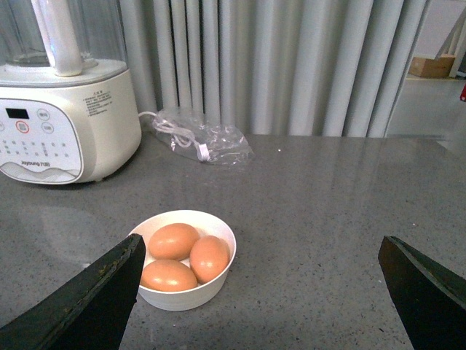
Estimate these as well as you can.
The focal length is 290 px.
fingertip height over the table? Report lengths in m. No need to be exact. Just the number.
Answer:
0.19
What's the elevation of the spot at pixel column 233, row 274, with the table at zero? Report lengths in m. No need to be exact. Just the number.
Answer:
0.00
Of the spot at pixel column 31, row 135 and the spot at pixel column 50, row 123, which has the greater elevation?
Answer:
spot at pixel column 50, row 123
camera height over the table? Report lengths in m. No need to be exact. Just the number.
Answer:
0.26
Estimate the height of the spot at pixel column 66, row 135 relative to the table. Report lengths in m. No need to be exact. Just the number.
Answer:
0.10
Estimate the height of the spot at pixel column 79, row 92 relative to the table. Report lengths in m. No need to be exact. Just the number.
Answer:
0.16
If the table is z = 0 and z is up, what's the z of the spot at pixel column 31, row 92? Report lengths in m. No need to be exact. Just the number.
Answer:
0.16
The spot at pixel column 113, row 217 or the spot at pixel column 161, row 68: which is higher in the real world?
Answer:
spot at pixel column 161, row 68
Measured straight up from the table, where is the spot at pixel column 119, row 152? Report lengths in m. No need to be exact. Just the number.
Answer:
0.05
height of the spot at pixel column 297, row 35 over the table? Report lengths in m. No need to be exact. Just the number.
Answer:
0.22
